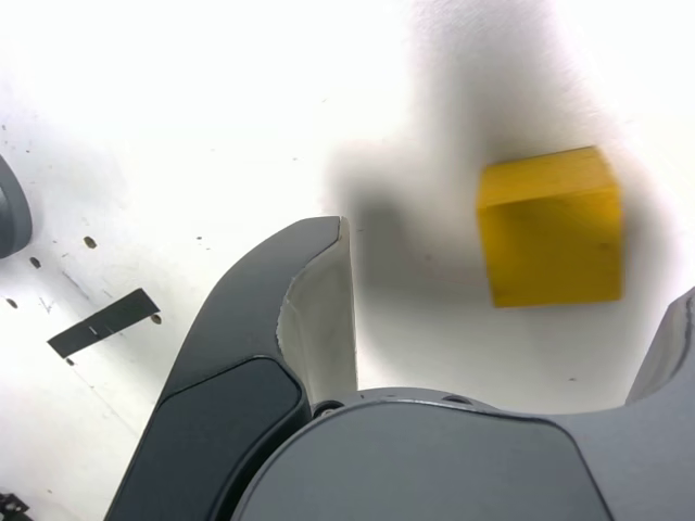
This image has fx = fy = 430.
distance from camera to the spot at <586, 156> = 14 centimeters
yellow cube visible = true
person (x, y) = not visible
deeper object, the spot at <124, 418> vs the spot at <502, 125> = the spot at <124, 418>
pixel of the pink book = no pink book visible
